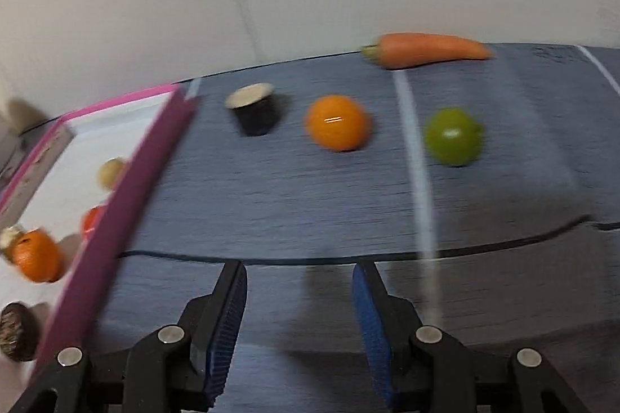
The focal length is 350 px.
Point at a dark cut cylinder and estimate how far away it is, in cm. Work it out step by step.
Pixel: (254, 104)
Endpoints: (234, 115), (277, 104)
Size in the image = sqrt((277 - 234)**2 + (115 - 104)**2) = 44 px
Real size ~ 3.2 cm
Distance from the camera = focal length * real size / size in the image = 350 * 3.2 / 44 = 25.5 cm
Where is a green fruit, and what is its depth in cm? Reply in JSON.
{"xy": [454, 137], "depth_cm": 17.3}
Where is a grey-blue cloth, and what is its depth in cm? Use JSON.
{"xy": [570, 246], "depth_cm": 12.9}
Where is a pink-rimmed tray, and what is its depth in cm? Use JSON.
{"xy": [54, 185], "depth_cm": 29.1}
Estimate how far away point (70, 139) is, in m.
0.346
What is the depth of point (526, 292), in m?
0.127
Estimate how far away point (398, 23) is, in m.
0.275
